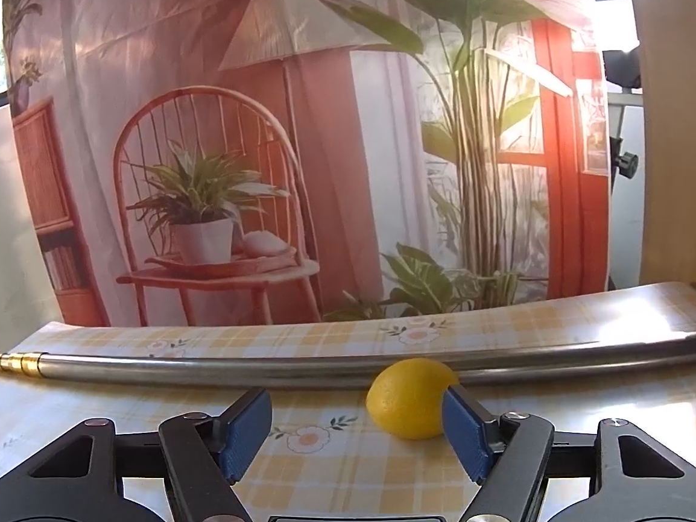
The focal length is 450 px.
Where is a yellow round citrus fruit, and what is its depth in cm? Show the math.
Location: (406, 393)
Edge pixels: (397, 436), (422, 357)
Apparent span = sqrt((422 - 397)^2 + (436 - 357)^2) = 83 px
Actual span ≈ 5.5 cm
Depth = focal length * actual span / apparent span = 450 * 5.5 / 83 = 29.8 cm
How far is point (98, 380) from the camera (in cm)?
41.0
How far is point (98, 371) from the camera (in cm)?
40.8
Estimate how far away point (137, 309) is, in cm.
92.0
